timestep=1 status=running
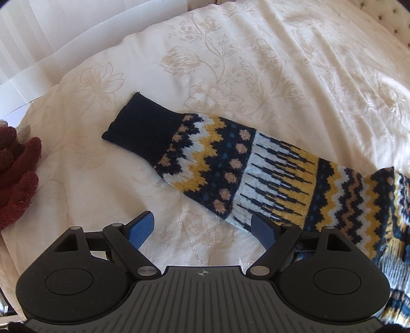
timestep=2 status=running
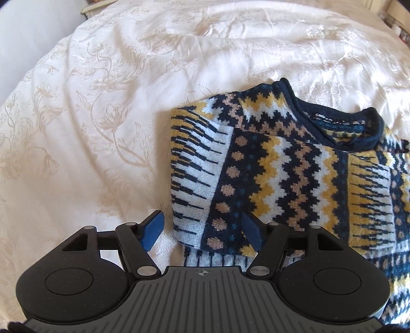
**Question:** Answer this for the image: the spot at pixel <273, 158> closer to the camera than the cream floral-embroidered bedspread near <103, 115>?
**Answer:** yes

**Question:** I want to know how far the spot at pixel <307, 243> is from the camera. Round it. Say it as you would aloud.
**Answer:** three inches

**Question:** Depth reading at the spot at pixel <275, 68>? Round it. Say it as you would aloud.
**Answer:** ten inches

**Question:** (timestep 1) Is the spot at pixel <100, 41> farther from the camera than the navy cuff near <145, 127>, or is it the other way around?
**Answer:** the spot at pixel <100, 41>

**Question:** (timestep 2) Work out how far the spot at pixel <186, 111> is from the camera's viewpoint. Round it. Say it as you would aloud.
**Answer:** eight inches

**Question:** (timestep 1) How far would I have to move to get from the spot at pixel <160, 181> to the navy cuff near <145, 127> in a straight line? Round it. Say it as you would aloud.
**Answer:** two inches

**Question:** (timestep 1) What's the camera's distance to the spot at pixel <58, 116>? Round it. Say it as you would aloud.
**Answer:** six inches

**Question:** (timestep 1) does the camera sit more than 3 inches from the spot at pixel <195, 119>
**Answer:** yes

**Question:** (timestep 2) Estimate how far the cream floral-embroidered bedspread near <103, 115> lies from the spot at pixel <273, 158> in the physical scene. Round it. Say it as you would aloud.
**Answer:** eight inches

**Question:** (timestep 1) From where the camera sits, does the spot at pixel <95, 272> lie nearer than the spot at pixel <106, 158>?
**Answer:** yes

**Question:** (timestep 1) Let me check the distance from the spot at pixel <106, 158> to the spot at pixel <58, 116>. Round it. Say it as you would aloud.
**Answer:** three inches

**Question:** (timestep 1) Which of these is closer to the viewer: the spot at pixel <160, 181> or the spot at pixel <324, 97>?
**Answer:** the spot at pixel <160, 181>

